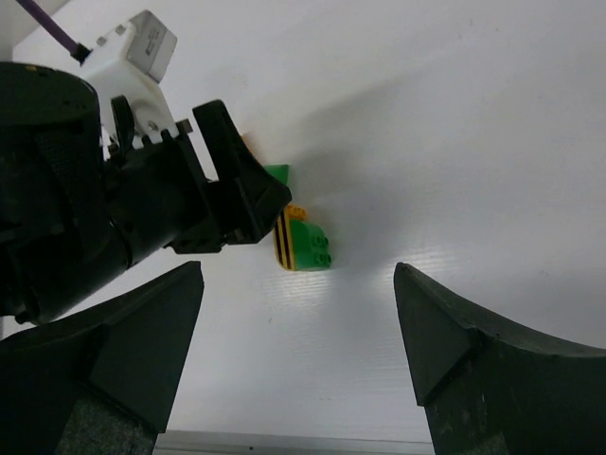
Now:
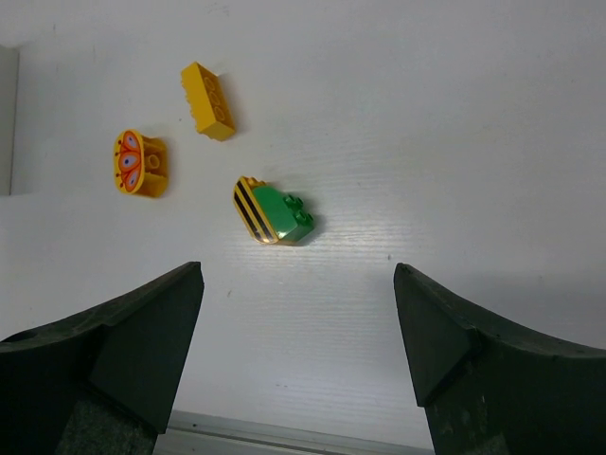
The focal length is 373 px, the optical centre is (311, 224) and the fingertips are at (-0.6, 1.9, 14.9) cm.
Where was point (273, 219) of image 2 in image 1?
[296, 245]
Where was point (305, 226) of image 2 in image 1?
[320, 250]
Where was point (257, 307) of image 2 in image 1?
[295, 329]
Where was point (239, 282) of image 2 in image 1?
[277, 309]
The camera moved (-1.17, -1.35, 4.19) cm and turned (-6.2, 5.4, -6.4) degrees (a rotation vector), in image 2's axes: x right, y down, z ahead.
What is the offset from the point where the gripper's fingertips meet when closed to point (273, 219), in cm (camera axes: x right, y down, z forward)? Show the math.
Match in image 1: (296, 245)
Lens distortion: small, but the parallax is too slight for a reliable depth
Estimated depth: about 28.4 cm
Right of the camera = (x - centre x) * depth / focal length = (273 - 311) * 28.4 / 373 = -2.9 cm
Down from the camera = (y - centre y) * depth / focal length = (219 - 224) * 28.4 / 373 = -0.4 cm
From the fingertips = (right, down, depth) - fingertips = (-2.9, -0.4, 28.4) - (-0.6, 1.9, 14.9) = (-2.3, -2.3, 13.5) cm
Would the fingertips close on that exact spot? no
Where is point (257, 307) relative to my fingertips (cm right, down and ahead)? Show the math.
Match in image 1: (295, 329)
Lens distortion: small
With the camera's turn undone = (295, 329) rotated by (6.2, -5.4, 6.4) degrees = (251, 283)
Shift in y = 283 - 307 = -24 px
Pixels from centre = 283 - 224 = 59 px
Depth = (focal length * move down - pixels from centre * move ahead) / shift = (373 * (-1.35) - 59 * 4.19) / (-24) = (-503.55 - 247.21) / (-24) = -750.76 / (-24) = 31.3 cm
Right of the camera = (x - centre x) * depth / focal length = (257 - 311) * 31.3 / 373 = -4.5 cm
Down from the camera = (y - centre y) * depth / focal length = (307 - 224) * 31.3 / 373 = 7.0 cm
From the fingertips = (right, down, depth) - fingertips = (-4.5, 7.0, 31.3) - (-0.6, 1.9, 14.9) = (-3.9, 5.1, 16.4) cm
Would the fingertips close on that exact spot? no
